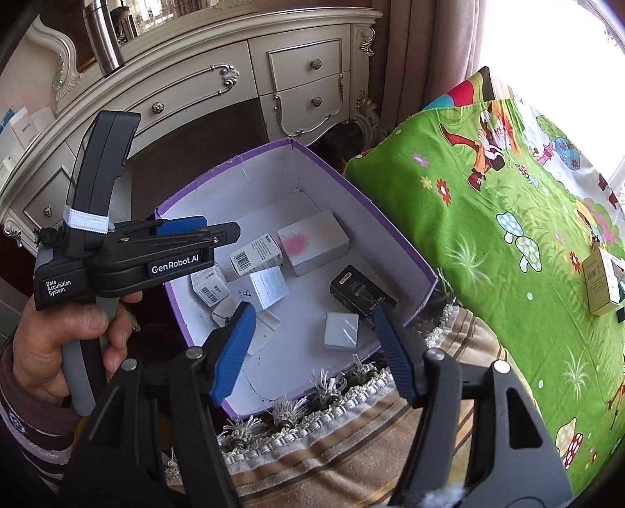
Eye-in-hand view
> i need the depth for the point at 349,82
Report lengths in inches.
22.8 inches
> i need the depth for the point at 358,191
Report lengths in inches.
11.1 inches
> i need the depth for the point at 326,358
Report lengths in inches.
11.3 inches
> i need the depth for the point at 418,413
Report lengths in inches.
4.3 inches
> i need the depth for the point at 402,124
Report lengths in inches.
11.6 inches
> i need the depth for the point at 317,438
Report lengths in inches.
4.3 inches
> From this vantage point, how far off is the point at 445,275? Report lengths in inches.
9.0 inches
